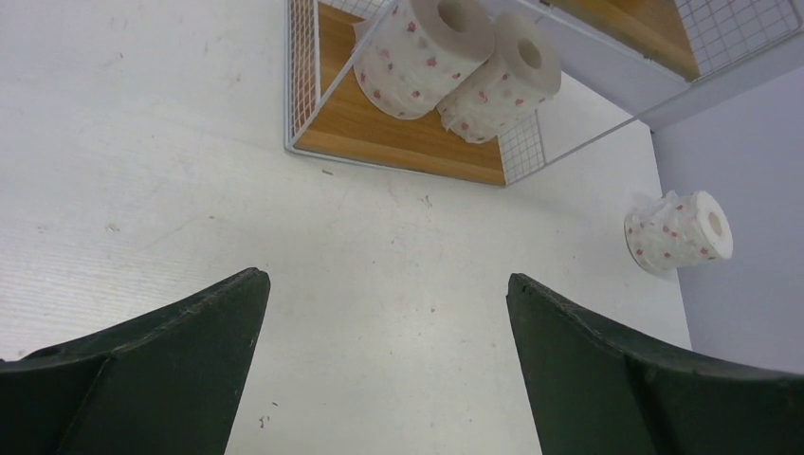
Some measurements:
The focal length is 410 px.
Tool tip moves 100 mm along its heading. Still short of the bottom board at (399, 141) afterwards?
yes

